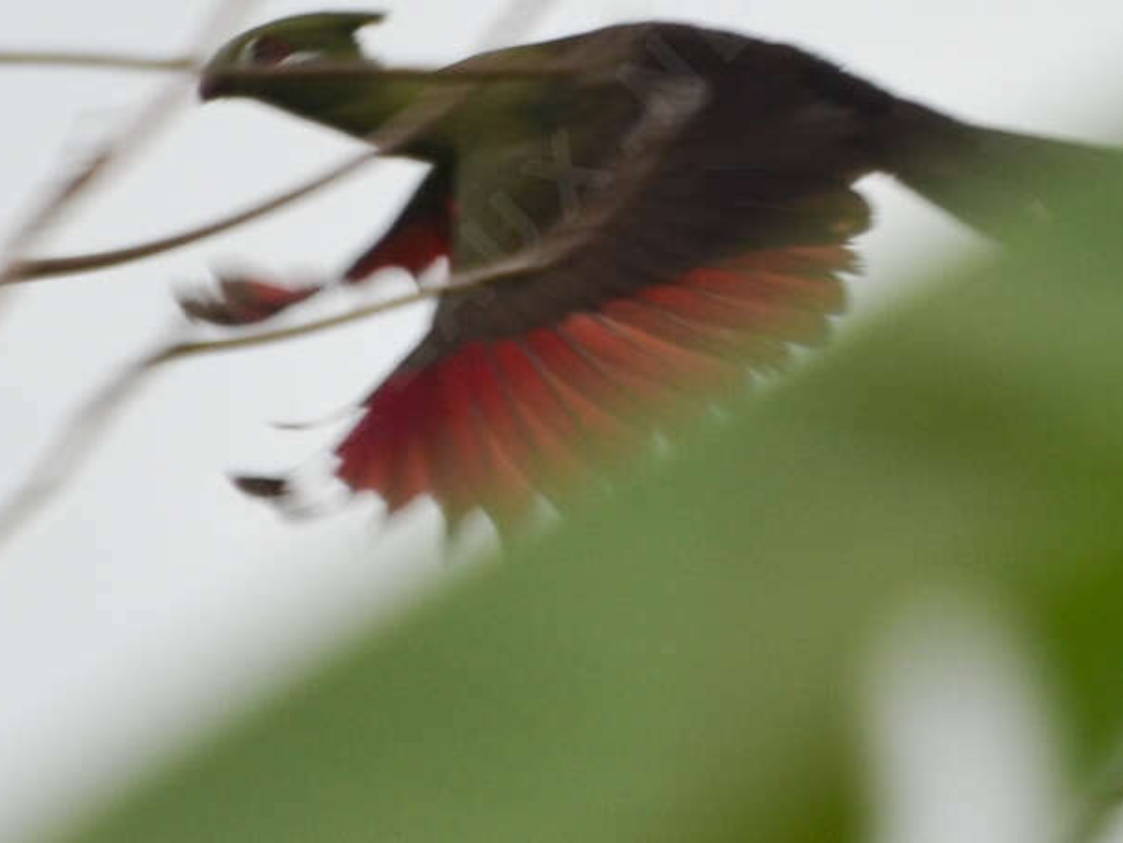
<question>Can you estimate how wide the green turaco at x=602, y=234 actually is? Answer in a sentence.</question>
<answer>For the green turaco at x=602, y=234, the width is 0.16 metres.</answer>
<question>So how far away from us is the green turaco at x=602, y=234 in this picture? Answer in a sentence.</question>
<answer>The camera is separated from the green turaco at x=602, y=234 by 1.37 metres.</answer>
